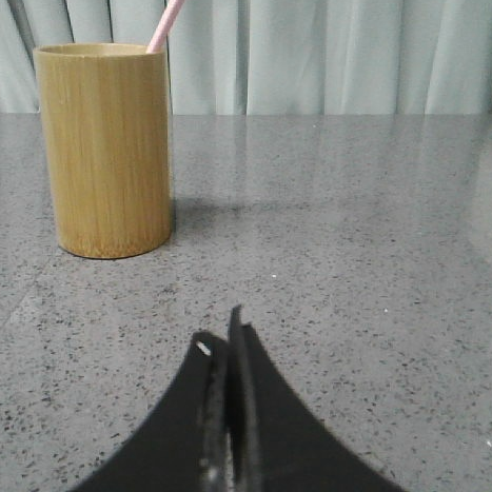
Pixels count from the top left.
Would the NumPy slice img[:, img.shape[1] // 2:] include the holder seen at (105, 151)?
No.
Which half, top or bottom, does the holder seen at (105, 151) occupy after the frame is given a three-quarter turn clockwise?
Bottom.
